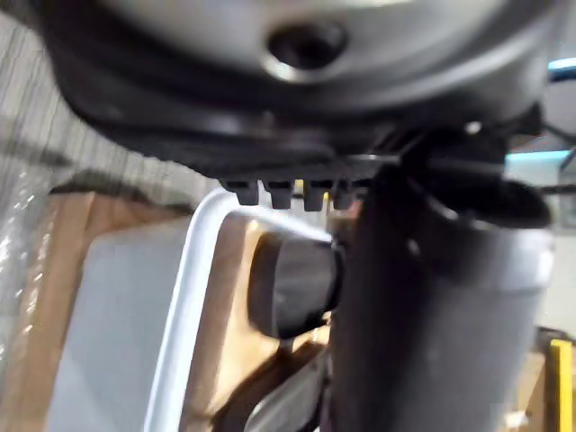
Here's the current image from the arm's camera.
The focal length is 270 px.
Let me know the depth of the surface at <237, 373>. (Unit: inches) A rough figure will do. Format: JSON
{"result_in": 14}
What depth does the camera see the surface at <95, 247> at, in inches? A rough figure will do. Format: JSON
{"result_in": 19}
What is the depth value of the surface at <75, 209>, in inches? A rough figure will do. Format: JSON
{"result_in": 20}
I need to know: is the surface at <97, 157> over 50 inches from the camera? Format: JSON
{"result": false}
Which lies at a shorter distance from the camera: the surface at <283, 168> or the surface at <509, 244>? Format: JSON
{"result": "surface at <509, 244>"}
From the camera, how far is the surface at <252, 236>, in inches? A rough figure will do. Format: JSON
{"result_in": 14}
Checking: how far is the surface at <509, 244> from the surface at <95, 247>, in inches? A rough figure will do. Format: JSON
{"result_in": 23}
